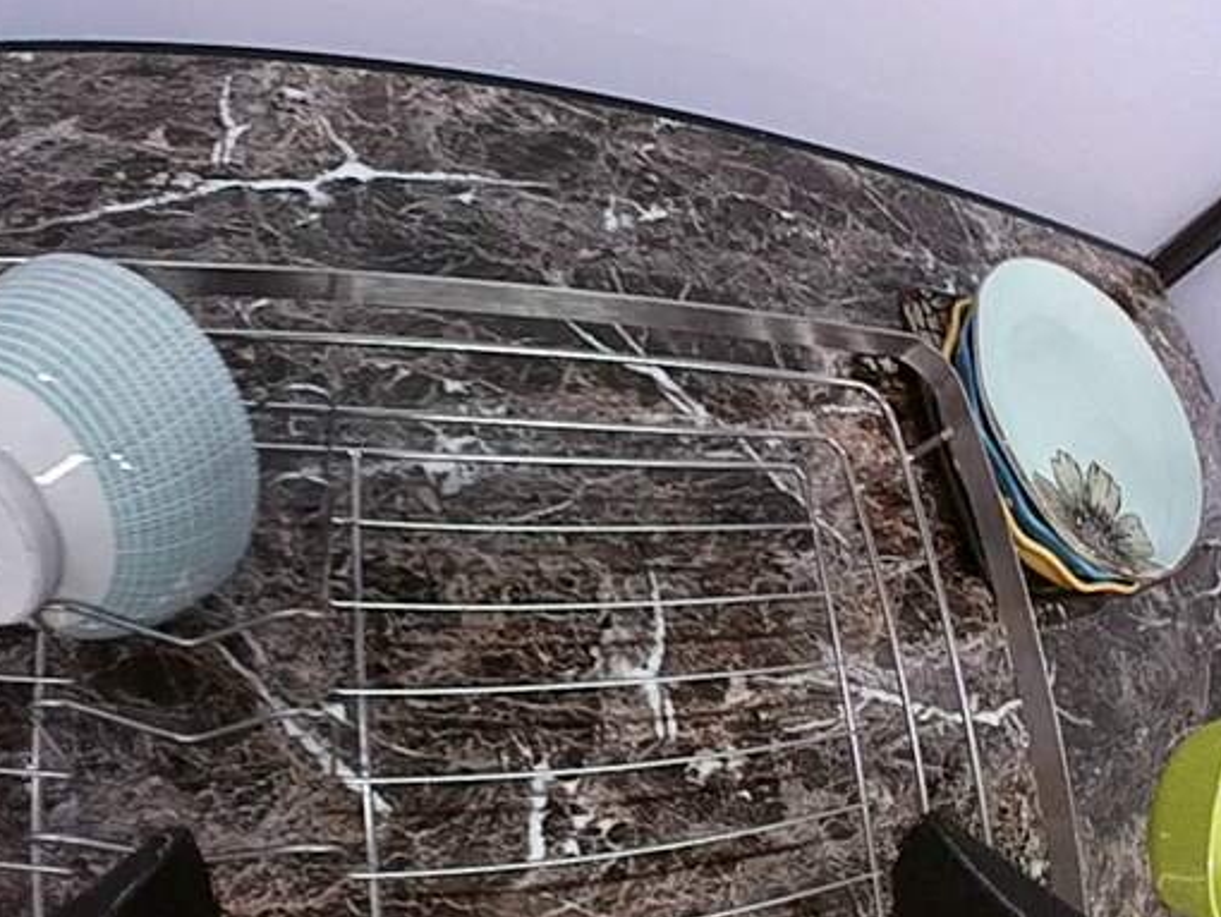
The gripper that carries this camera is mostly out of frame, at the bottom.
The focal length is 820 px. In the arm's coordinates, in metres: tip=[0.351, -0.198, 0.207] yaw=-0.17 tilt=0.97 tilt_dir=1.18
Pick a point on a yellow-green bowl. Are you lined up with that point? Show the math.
Yellow-green bowl: pixel (1198, 810)
Going straight down, the gripper lands at: (380, 867)
Gap right in the image ~ 0.319 m
Gap up in the image ~ -0.015 m, after correcting for the viewing angle (in raw pixels, the point is above the landing spot)
Image right, in the arm's axes = (cos(yaw), sin(yaw)) = (cos(-0.17), sin(-0.17)) = (0.986, -0.169)
Image up, in the arm's axes = (-sin(yaw), cos(yaw)) = (0.169, 0.986)
Move = gap right * image right + gap up * image up = 0.319 * (0.986, -0.169) + (-0.015) * (0.169, 0.986) = (0.312, -0.069) m
Goal = tip + move = (0.351, -0.198) + (0.312, -0.069) = (0.663, -0.267) m
Length of the move = sqrt(0.312**2 + (-0.069)**2) = 0.320 m
Lined up (within 0.02 m)? 0.320 >= 0.02, so no
